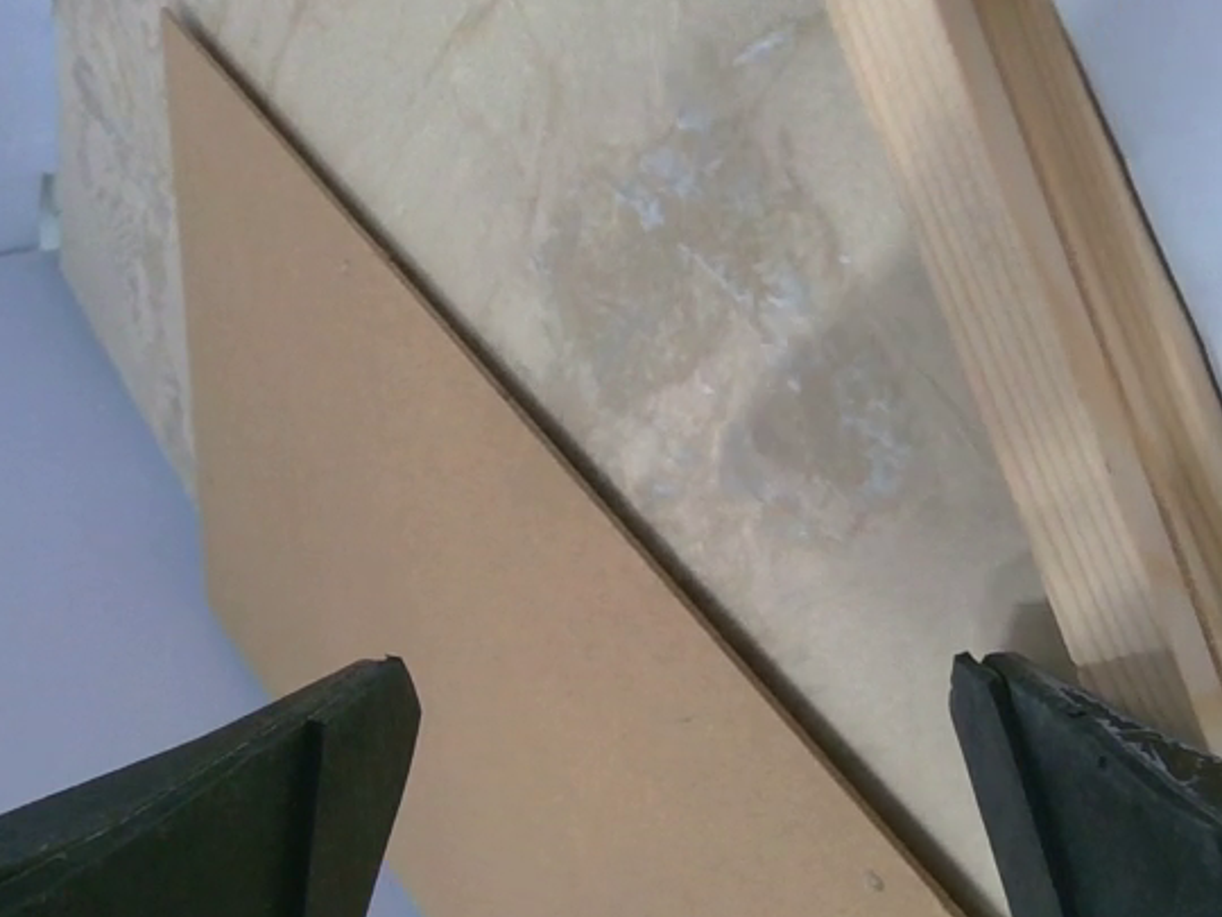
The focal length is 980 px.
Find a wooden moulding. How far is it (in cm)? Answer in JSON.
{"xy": [1076, 338], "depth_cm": 11.7}
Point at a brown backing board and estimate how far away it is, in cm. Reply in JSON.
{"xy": [664, 884], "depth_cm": 24.8}
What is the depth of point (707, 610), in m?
0.207
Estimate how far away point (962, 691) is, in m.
0.154
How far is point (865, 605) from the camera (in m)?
0.174
